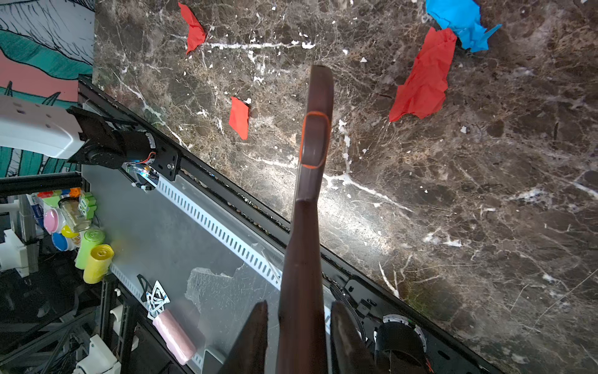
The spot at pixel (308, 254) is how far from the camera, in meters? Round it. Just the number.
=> 0.11
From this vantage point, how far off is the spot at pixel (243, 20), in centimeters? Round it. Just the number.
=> 34
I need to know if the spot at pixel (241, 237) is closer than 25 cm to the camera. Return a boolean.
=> False
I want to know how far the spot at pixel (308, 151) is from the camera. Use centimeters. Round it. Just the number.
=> 13
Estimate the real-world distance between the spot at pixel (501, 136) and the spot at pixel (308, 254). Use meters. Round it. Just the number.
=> 0.28
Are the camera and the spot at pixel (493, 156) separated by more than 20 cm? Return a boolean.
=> True
